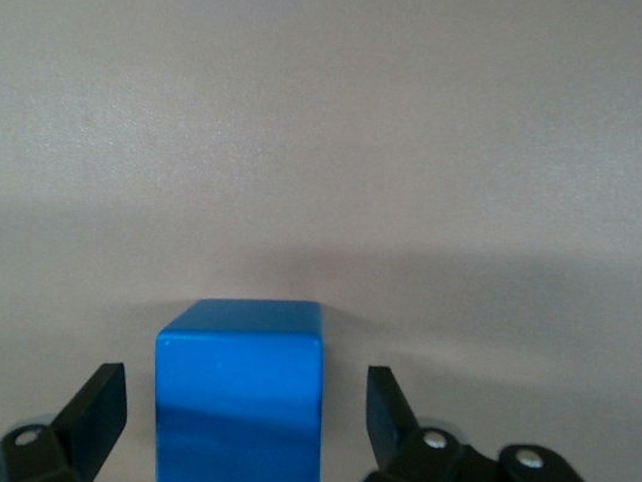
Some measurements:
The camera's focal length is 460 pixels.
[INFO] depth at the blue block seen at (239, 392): 0.138 m
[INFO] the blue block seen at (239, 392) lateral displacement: left: 0.002 m
